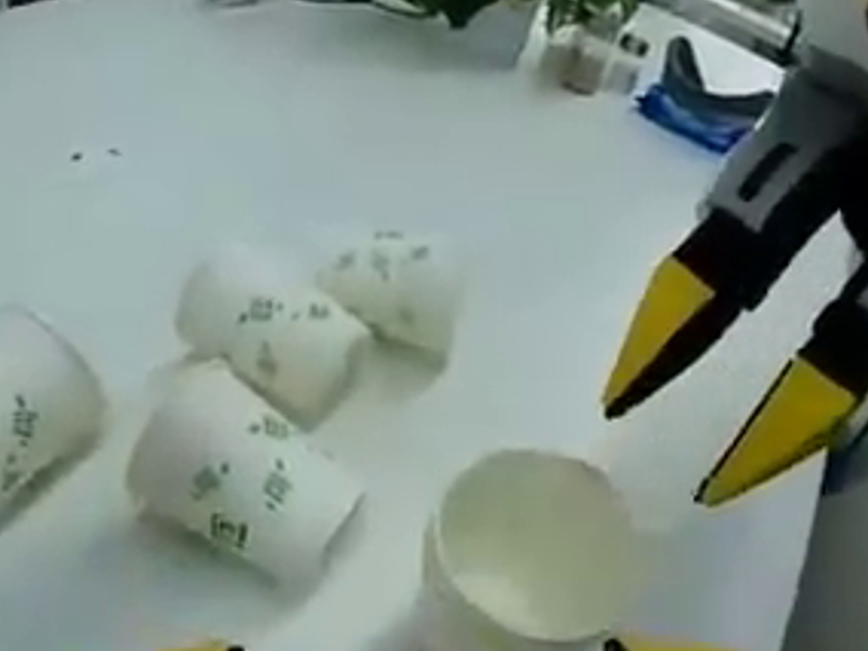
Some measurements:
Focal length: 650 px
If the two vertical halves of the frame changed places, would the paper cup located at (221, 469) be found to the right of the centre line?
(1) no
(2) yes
2
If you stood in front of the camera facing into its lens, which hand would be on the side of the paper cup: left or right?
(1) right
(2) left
1
